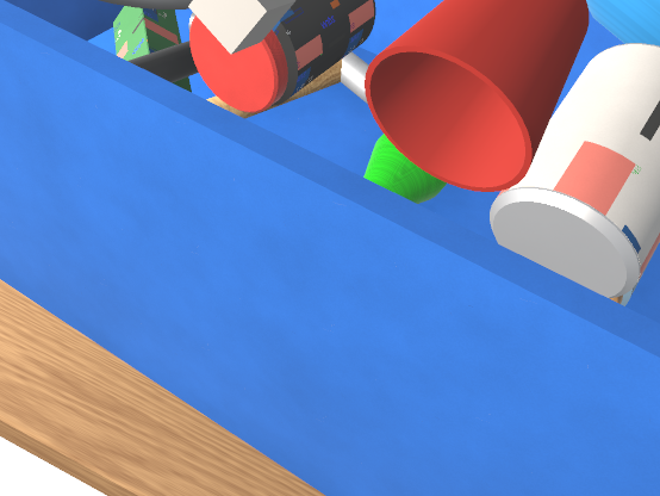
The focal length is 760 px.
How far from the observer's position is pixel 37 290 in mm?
482

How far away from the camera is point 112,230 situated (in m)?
0.373

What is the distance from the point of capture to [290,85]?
1.765 feet

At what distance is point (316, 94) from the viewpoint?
667 millimetres

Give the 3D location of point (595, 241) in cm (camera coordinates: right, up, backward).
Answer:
(11.4, 0.3, -32.1)

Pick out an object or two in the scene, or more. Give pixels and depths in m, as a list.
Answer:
- can (612, 167): 0.322 m
- block (241, 2): 0.455 m

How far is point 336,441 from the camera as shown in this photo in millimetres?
370

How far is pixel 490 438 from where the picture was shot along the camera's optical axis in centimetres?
29.3

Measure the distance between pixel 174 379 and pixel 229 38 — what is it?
20.8cm

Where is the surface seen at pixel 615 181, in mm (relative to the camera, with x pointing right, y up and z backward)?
(122, 28, -320)

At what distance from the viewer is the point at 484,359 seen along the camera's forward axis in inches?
10.48

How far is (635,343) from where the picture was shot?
221 mm
